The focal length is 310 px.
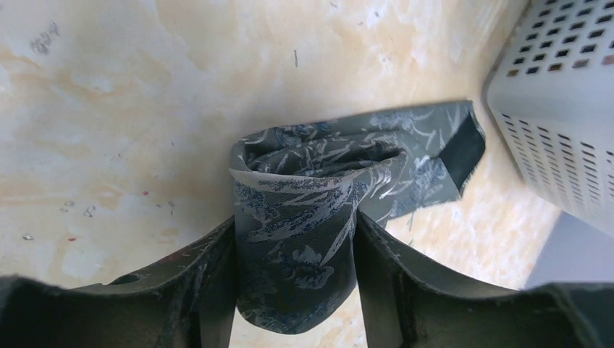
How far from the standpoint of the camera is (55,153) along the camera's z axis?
0.338 ft

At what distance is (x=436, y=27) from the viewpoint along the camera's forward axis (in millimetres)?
196

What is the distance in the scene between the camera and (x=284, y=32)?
0.454 ft

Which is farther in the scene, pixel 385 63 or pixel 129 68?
pixel 385 63

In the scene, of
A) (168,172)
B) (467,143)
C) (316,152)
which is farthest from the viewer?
(467,143)

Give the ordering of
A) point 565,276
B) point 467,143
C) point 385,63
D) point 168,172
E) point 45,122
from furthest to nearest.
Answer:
point 565,276 > point 467,143 > point 385,63 > point 168,172 > point 45,122

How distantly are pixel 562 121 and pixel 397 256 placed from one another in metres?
0.182

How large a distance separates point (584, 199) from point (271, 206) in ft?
0.938

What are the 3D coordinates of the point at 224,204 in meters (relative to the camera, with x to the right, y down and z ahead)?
(-0.038, 0.013, 0.144)

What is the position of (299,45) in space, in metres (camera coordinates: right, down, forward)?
(-0.004, -0.060, 0.144)

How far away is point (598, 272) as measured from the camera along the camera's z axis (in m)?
0.480

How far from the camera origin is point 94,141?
10.9cm

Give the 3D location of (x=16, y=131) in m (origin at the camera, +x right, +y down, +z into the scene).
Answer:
(-0.090, -0.014, 0.096)

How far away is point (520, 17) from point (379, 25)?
0.545ft

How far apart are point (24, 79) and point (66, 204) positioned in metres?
0.042

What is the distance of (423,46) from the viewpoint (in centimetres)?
19.4

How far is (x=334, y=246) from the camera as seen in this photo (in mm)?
112

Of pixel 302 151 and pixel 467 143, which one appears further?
pixel 467 143

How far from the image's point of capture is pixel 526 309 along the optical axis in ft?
0.125

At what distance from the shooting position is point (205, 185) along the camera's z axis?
137 mm

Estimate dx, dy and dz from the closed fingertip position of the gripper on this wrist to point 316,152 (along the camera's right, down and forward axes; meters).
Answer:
(0.008, -0.032, 0.000)

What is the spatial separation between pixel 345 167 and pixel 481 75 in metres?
0.163

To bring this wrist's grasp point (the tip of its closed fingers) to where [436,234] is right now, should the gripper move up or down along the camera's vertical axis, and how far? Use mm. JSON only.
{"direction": "down", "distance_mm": 30}

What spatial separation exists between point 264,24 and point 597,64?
0.191 meters

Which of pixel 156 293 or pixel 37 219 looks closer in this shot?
pixel 156 293

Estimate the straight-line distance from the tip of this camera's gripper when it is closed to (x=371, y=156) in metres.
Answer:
0.053

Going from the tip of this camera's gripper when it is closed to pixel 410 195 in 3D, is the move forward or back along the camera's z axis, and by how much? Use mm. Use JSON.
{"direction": "forward", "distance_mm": 69}
